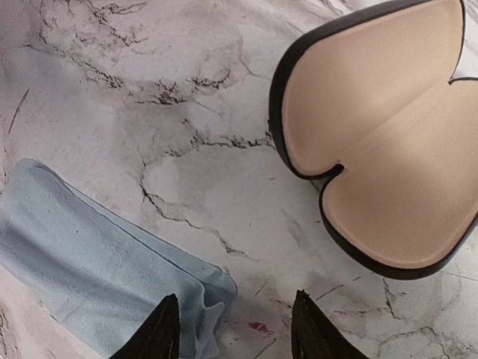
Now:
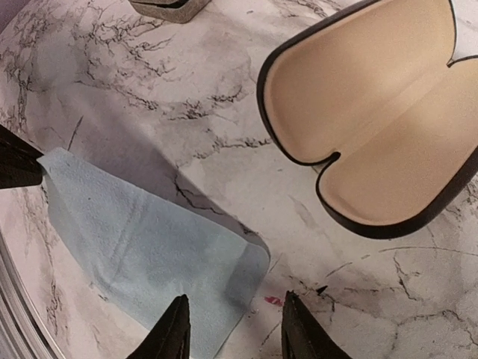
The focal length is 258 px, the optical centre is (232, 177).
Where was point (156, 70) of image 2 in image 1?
[124, 39]
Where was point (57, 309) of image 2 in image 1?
[4, 326]
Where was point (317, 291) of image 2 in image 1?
hidden
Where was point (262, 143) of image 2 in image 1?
[252, 144]
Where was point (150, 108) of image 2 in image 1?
[113, 85]
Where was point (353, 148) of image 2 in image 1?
[356, 163]
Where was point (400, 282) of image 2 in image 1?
[387, 302]
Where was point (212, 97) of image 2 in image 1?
[192, 80]
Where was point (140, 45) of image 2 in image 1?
[107, 7]
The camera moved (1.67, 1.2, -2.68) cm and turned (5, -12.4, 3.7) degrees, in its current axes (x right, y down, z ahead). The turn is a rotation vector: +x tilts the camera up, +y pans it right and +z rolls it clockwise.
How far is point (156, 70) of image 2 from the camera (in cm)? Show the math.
In image 1: (124, 39)
Lens distortion: too large to triangulate
Estimated depth ≈ 16.6 cm
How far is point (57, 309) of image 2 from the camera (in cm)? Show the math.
In image 1: (4, 326)
Lens distortion: too large to triangulate
Estimated depth ≈ 13.7 cm
